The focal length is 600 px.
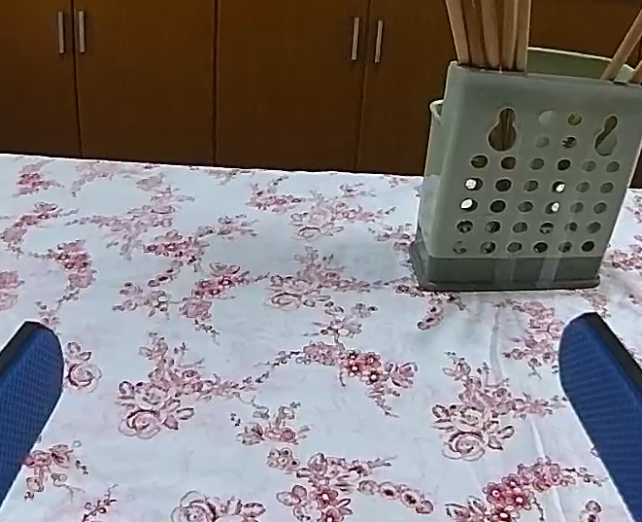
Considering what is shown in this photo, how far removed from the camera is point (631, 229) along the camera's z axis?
45.6cm

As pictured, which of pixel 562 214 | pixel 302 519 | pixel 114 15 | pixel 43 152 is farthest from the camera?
pixel 43 152

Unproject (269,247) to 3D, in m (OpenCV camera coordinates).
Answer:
(-0.035, -0.009, 0.403)

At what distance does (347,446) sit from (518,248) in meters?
0.175

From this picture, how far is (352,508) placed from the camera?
0.772 feet

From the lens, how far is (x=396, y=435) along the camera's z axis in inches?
10.71

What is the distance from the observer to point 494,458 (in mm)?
260

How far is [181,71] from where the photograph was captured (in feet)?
4.735

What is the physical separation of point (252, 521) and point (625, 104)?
0.293m

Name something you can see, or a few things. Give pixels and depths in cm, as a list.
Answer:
- pale green perforated utensil holder (537, 182): 33.7 cm
- floral tablecloth (216, 297): 35.1 cm

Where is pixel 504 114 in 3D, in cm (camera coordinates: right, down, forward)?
(10.2, -7.9, 31.4)

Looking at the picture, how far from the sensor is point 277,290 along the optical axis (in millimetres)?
364

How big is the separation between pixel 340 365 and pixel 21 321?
18.0 centimetres

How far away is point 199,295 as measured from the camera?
35.4 centimetres

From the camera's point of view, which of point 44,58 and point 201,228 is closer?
point 201,228

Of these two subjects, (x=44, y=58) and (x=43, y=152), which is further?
(x=43, y=152)

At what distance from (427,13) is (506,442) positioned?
1.334 meters

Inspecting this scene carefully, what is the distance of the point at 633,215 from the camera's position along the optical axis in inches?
18.93
